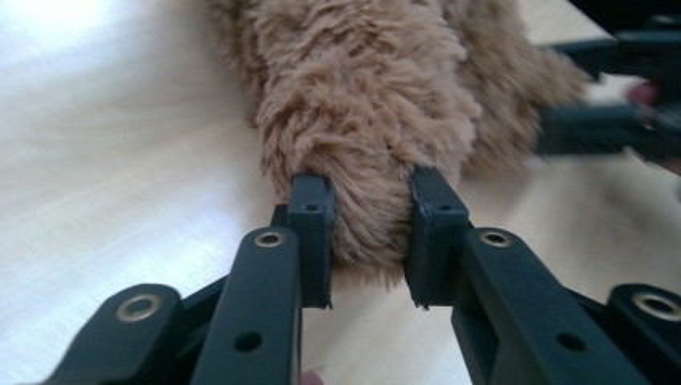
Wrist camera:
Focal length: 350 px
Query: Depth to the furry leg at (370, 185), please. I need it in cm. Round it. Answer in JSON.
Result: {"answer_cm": 9}
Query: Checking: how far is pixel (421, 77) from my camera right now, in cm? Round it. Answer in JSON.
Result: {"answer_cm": 10}
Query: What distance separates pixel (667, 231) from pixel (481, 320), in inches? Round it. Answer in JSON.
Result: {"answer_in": 10}
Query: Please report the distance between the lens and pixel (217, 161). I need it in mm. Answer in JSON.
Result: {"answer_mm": 163}
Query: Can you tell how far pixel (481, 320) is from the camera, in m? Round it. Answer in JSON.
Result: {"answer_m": 0.08}
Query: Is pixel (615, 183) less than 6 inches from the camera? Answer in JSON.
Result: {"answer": false}
